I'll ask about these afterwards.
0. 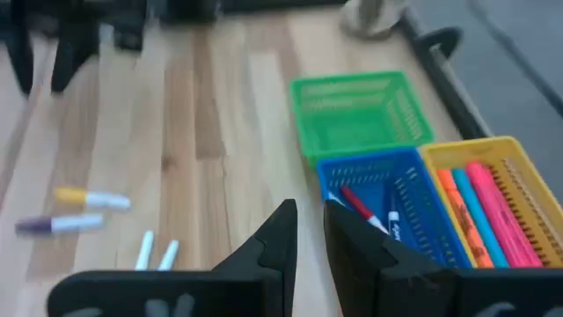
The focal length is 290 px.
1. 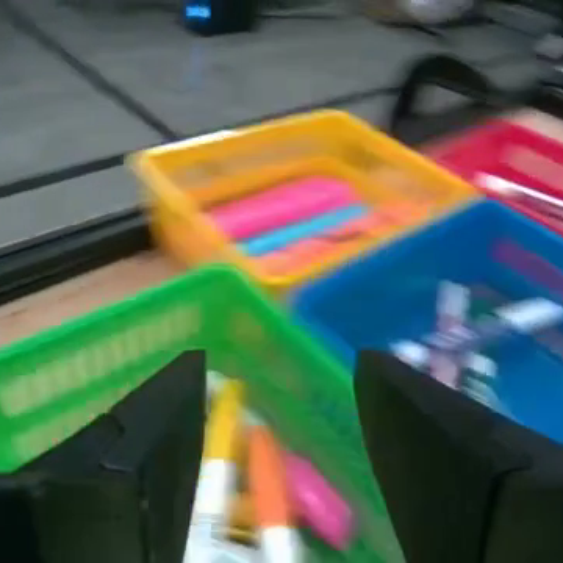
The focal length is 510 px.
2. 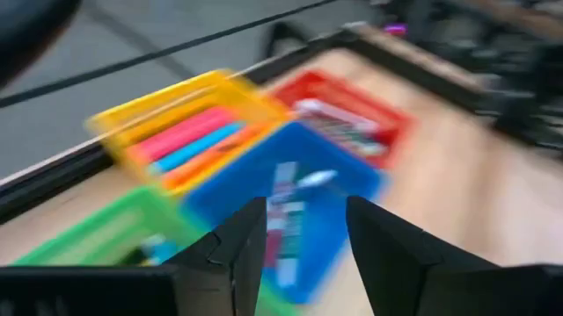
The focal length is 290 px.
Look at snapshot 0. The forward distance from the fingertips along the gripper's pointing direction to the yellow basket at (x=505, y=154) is 21.3 cm.
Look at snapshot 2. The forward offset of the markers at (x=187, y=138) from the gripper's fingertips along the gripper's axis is 18.8 cm.
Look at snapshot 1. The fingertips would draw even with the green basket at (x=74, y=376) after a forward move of 6.1 cm.
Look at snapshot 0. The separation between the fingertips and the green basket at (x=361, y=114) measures 32.3 cm.
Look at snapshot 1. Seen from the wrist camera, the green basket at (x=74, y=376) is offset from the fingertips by 6.9 cm left.
